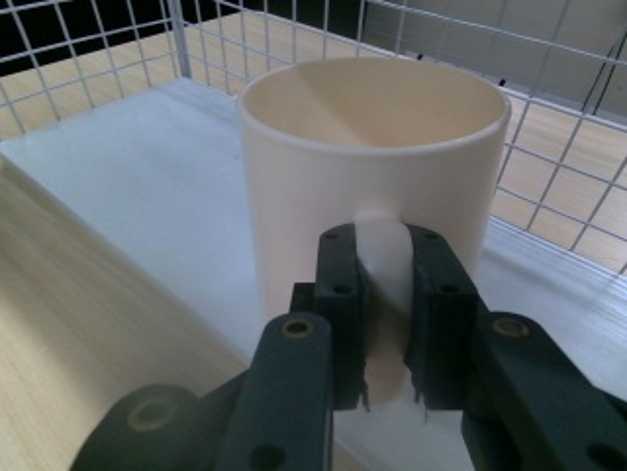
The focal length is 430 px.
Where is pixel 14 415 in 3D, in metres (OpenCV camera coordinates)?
(-0.118, 0.071, 0.176)

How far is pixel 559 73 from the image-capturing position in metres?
1.513

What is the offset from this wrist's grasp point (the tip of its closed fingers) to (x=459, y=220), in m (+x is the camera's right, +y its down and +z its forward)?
(0.023, -0.010, 0.000)

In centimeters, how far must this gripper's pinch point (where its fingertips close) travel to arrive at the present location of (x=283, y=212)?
2.7

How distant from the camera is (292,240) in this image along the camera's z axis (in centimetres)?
11.8

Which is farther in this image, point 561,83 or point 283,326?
point 561,83

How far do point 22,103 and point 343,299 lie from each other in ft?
1.309

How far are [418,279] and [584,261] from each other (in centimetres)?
18.6

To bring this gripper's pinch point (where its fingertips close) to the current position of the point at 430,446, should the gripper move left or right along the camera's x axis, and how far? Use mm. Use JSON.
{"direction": "right", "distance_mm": 26}

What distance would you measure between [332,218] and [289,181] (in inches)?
0.53

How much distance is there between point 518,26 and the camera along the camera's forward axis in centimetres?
166.0

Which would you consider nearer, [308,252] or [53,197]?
[308,252]

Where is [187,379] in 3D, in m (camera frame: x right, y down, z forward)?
(-0.054, 0.062, 0.186)

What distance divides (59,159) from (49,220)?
0.148 feet

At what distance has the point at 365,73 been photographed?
17.7cm

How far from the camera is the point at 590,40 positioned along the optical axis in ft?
4.829

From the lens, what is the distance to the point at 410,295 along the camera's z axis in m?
0.084

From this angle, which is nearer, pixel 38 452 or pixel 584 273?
pixel 38 452

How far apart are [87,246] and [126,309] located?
0.186 feet

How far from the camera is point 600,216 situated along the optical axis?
26.0cm

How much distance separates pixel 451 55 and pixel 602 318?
6.445ft

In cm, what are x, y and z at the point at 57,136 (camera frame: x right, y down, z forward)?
(-17.7, -6.9, 30.6)

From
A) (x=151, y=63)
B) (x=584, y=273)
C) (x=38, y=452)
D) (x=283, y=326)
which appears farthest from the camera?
(x=151, y=63)

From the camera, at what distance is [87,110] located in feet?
1.103

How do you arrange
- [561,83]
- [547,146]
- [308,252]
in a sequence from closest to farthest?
[308,252] < [547,146] < [561,83]

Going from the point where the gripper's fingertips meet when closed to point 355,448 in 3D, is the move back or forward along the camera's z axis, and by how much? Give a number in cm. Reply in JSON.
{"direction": "forward", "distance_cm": 4.5}

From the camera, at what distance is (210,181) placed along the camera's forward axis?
0.873 ft
